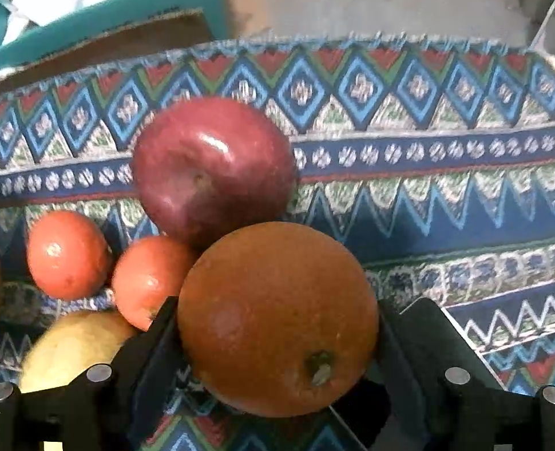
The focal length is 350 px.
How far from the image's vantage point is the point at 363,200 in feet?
0.62

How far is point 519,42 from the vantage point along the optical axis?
759 millimetres

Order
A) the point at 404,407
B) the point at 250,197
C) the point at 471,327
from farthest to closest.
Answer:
the point at 471,327 → the point at 250,197 → the point at 404,407

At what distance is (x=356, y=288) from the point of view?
0.311ft

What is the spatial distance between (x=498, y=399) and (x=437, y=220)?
13.0cm

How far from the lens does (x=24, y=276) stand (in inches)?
7.04

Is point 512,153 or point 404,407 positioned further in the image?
point 512,153

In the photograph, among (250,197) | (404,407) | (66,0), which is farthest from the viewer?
(66,0)

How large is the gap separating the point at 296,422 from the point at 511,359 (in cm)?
11.9

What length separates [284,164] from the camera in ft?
0.47

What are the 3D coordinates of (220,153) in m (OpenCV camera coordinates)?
(-0.022, -0.028, 0.133)

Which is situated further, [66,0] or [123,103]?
[66,0]

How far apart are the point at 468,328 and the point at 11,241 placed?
27.9 cm

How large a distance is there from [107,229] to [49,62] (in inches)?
11.82

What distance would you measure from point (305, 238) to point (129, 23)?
368 millimetres

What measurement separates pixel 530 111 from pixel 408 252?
0.14 m

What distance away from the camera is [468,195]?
184 mm

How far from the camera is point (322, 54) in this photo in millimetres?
200

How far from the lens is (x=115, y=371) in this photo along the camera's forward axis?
0.07 m

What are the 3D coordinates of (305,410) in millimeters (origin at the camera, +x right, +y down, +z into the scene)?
(8, 55, 94)

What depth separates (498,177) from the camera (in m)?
0.18

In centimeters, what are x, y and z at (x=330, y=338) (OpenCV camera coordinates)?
(1.4, 2.9, 8.7)
